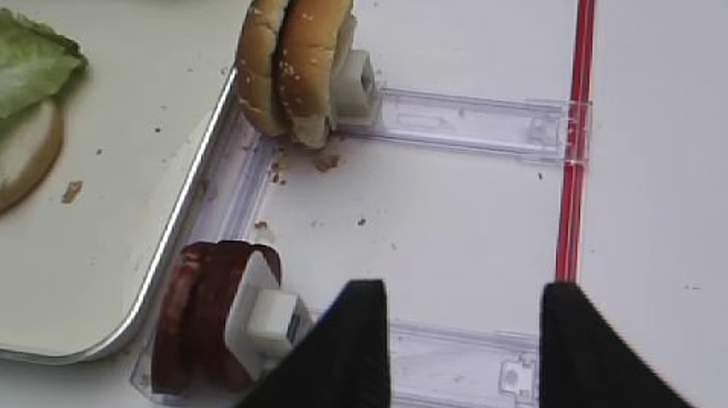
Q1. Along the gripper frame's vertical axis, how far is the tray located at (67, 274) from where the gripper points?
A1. down by 11.8 cm

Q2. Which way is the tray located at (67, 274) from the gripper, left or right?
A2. left

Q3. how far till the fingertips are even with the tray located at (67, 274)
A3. about 20.8 cm

